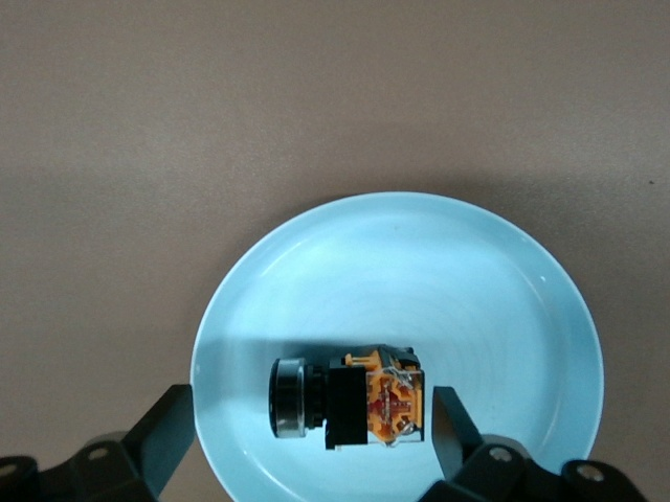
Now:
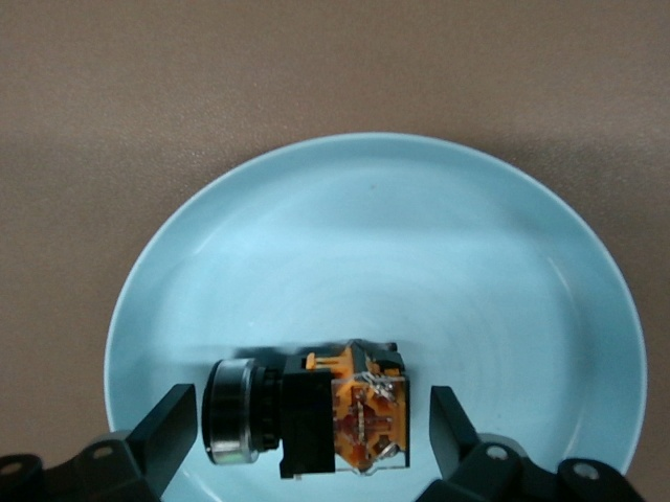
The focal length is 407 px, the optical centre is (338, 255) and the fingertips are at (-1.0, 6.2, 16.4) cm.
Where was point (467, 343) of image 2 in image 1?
[467, 347]
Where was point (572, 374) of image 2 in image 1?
[549, 373]
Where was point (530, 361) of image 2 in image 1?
[516, 361]
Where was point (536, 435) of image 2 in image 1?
[523, 423]
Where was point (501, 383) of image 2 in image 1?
[495, 379]
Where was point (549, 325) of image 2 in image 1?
[529, 332]
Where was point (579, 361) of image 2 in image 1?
[554, 362]
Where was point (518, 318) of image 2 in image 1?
[506, 327]
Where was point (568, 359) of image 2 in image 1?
[546, 360]
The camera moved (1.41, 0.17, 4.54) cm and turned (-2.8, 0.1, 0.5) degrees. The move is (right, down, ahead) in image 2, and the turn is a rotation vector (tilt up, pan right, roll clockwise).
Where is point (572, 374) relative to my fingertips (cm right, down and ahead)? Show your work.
Match in image 1: (549, 373)
Lens distortion: small
Without the rotation = (549, 373) rotated by (2.8, -0.1, -0.5) degrees = (546, 350)
Shift in x = 546 - 572 = -26 px
Pixels from centre = 546 - 338 = 208 px
Depth = (focal length * move right - pixels from centre * move ahead) / shift = (407 * 1.41 - 208 * 4.54) / (-26) = (573.87 - 944.32) / (-26) = -370.45 / (-26) = 14.2 cm
Right of the camera = (x - centre x) * depth / focal length = (572 - 338) * 14.2 / 407 = 8.2 cm
Down from the camera = (y - centre y) * depth / focal length = (374 - 255) * 14.2 / 407 = 4.2 cm
Offset = (right, down, depth) - fingertips = (8.2, 4.2, 14.2) - (-1.0, 6.2, 16.4) = (9.2, -2.0, -2.2) cm
Would closing now pinch that exact spot? no
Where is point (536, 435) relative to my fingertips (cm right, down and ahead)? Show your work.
Match in image 1: (523, 423)
Lens distortion: small
Without the rotation = (523, 423) rotated by (2.8, -0.1, -0.5) degrees = (520, 398)
Shift in y = 398 - 435 = -37 px
Pixels from centre = 398 - 255 = 143 px
Depth = (focal length * move down - pixels from centre * move ahead) / shift = (407 * 0.17 - 143 * 4.54) / (-37) = (69.19 - 649.22) / (-37) = -580.03 / (-37) = 15.7 cm
Right of the camera = (x - centre x) * depth / focal length = (536 - 338) * 15.7 / 407 = 7.6 cm
Down from the camera = (y - centre y) * depth / focal length = (435 - 255) * 15.7 / 407 = 6.9 cm
Offset = (right, down, depth) - fingertips = (7.6, 6.9, 15.7) - (-1.0, 6.2, 16.4) = (8.6, 0.7, -0.7) cm
Would closing now pinch that exact spot? no
